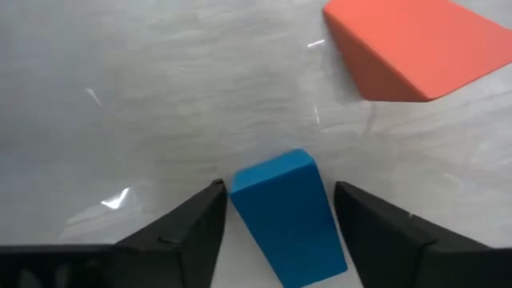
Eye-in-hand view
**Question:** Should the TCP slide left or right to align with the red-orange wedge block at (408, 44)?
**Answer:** Right.

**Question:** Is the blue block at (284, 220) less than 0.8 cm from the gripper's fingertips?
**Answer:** No.

